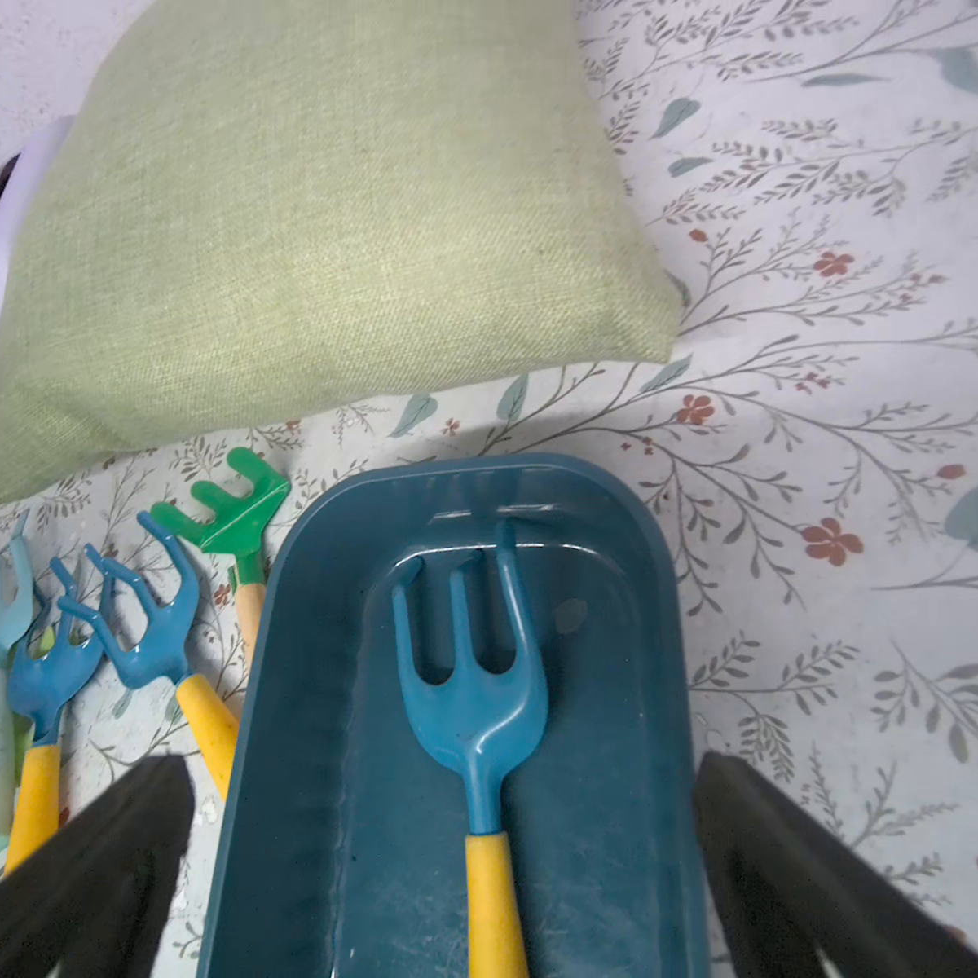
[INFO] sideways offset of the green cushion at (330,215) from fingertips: 4.9 cm to the left
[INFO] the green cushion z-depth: 23.2 cm
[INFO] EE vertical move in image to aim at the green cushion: up
